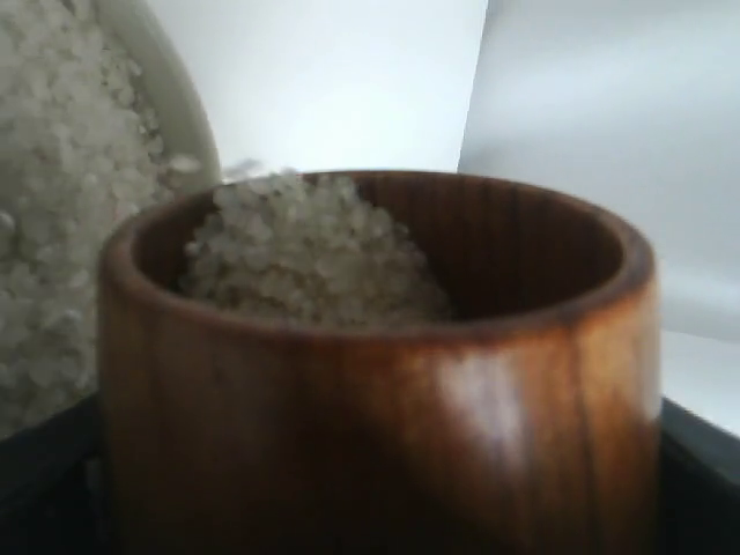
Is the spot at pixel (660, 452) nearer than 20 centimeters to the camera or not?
Yes.
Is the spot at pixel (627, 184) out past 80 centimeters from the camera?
No.
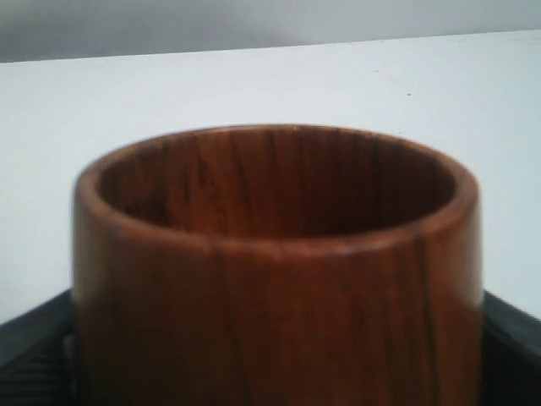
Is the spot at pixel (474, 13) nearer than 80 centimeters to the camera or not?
Yes.
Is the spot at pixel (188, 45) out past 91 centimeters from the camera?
No.
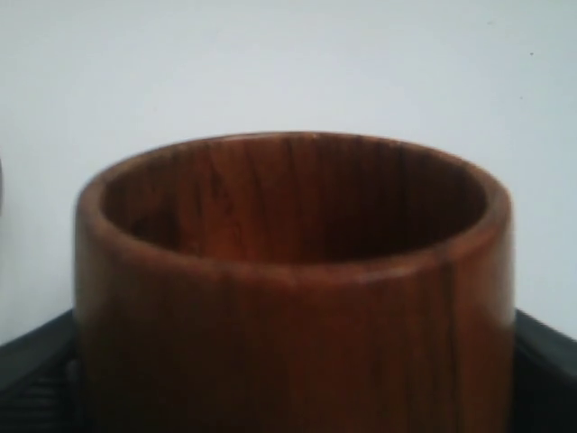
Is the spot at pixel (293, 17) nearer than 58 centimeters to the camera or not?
Yes.
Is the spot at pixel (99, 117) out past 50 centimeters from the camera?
No.
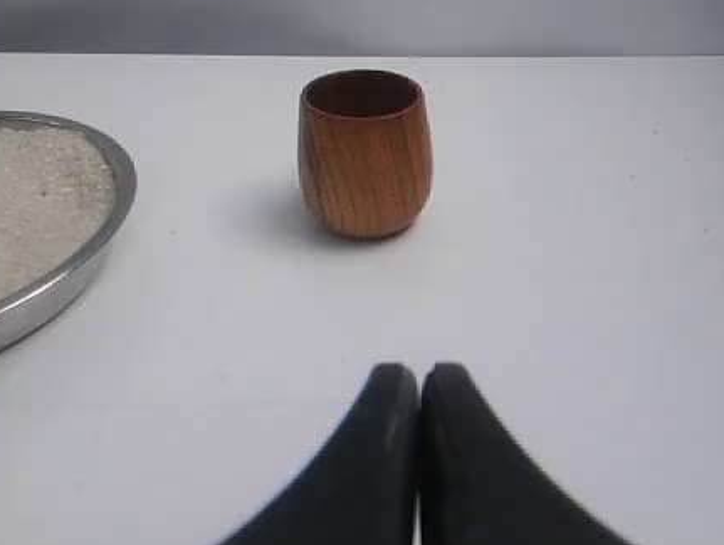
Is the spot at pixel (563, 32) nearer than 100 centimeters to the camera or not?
Yes.
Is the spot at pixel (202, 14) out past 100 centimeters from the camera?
No.
